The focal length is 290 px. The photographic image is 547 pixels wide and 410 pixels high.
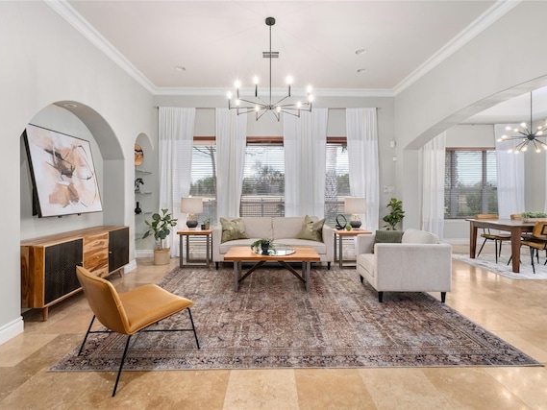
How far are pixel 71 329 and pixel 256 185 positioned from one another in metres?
4.09

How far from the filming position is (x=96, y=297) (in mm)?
1943

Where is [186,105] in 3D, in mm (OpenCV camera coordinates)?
(-1778, -2055, 5869)

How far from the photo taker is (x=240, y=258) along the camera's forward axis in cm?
367

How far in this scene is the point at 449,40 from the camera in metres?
4.00

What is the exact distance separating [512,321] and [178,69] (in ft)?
18.6

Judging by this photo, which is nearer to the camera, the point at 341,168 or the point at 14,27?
the point at 14,27

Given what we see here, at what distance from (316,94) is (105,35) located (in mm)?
3733

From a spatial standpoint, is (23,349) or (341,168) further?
(341,168)

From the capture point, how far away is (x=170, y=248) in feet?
18.8

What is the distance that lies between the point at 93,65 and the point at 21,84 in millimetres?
1370

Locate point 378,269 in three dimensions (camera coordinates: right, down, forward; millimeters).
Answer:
(1216, 747, 3345)

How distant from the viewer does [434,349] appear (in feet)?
7.81

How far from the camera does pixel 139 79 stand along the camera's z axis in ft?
16.8

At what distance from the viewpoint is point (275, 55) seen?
4207 millimetres

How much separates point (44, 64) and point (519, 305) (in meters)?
5.87

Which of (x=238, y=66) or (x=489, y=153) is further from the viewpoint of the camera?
(x=489, y=153)

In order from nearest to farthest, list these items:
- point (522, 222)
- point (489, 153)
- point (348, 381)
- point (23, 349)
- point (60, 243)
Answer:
1. point (348, 381)
2. point (23, 349)
3. point (60, 243)
4. point (522, 222)
5. point (489, 153)

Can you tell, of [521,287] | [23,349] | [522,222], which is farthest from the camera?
[522,222]

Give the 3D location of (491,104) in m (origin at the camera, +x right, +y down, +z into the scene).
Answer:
(2.93, -1.36, 3.88)

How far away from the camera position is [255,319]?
2940 millimetres

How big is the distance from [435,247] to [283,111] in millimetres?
3657

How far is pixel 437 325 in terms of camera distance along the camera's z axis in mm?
2824
